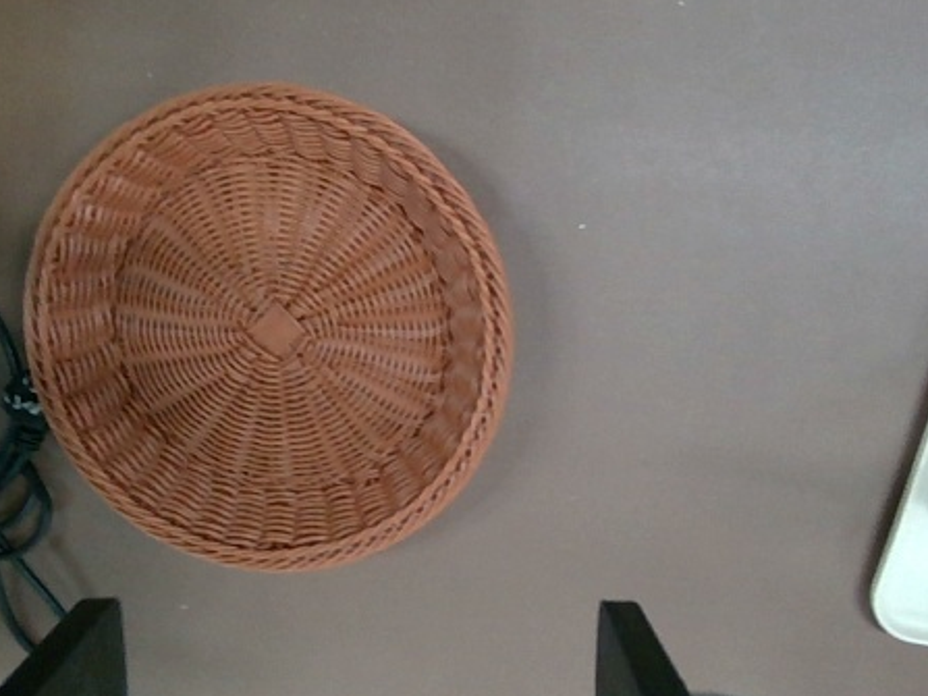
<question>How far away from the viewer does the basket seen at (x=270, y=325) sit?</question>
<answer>~51.2 centimeters.</answer>
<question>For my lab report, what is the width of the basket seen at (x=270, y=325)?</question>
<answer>~29.0 centimeters.</answer>
